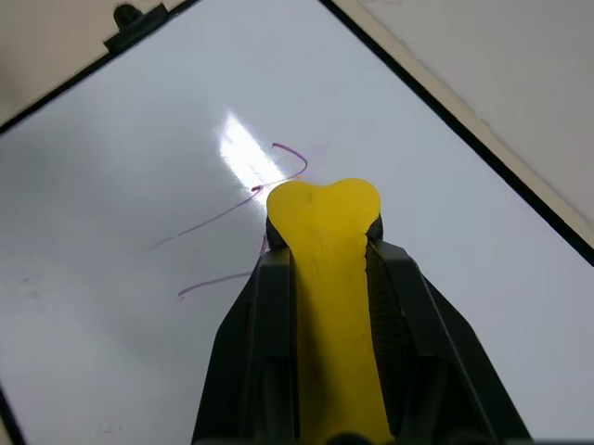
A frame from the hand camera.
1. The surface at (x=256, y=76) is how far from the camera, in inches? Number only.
6
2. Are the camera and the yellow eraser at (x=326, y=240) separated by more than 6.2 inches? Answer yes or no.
No
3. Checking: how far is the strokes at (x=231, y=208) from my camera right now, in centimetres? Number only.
15
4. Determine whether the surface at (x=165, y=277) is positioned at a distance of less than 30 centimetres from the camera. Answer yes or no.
Yes
